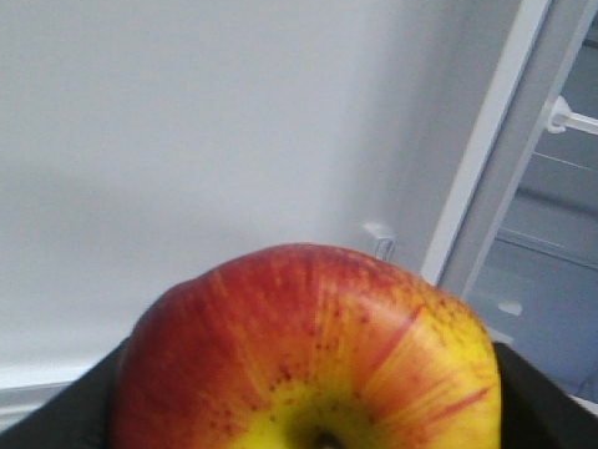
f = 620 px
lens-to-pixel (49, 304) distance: 33 centimetres
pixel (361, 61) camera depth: 25 centimetres
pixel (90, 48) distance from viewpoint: 24 centimetres
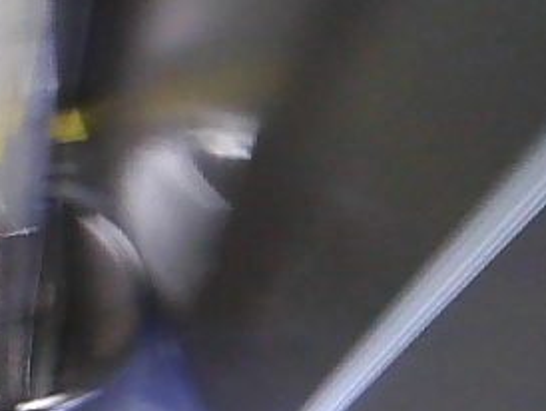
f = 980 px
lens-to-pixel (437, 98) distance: 62 centimetres
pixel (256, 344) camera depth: 105 centimetres
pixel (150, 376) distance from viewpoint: 130 centimetres
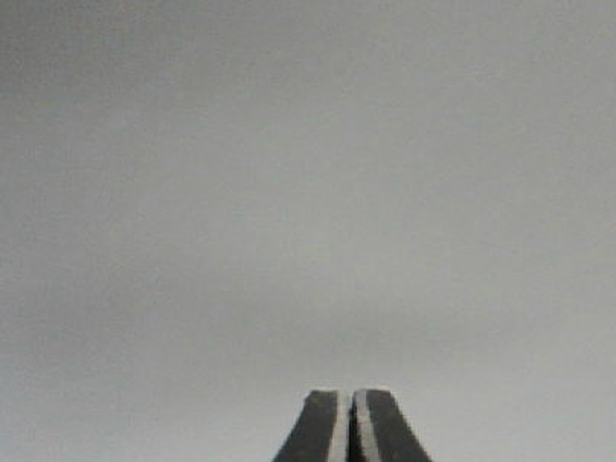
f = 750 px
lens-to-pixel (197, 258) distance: 15 centimetres
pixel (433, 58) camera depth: 12 centimetres
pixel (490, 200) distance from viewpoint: 15 centimetres
